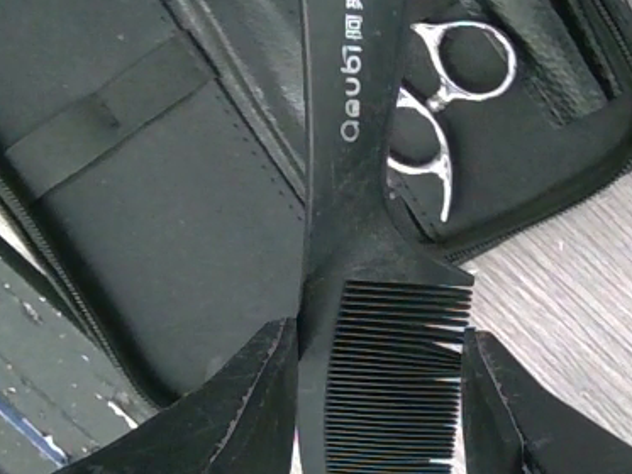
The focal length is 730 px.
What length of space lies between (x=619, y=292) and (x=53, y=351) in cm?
23.3

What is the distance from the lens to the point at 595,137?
22.2 centimetres

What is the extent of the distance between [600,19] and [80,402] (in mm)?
259

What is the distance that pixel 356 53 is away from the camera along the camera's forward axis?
4.32 inches

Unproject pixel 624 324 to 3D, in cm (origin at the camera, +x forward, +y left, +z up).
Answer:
(24.6, -10.8, -3.1)

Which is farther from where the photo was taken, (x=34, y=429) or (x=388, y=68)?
(x=34, y=429)

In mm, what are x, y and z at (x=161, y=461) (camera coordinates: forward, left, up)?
(79, 16, -24)

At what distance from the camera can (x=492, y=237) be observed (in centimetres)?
24.4

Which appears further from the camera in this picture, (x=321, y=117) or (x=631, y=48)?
(x=631, y=48)

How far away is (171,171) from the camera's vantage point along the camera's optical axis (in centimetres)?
27.0

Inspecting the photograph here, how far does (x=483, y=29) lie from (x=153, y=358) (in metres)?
0.17

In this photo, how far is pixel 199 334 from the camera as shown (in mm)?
282

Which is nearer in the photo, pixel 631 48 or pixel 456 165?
pixel 631 48

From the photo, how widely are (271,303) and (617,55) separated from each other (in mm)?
145

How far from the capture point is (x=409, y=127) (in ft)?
0.79

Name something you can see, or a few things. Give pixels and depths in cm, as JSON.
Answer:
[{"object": "comb", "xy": [366, 51], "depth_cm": 11.0}]

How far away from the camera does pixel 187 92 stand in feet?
0.86

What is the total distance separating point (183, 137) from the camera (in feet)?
0.87
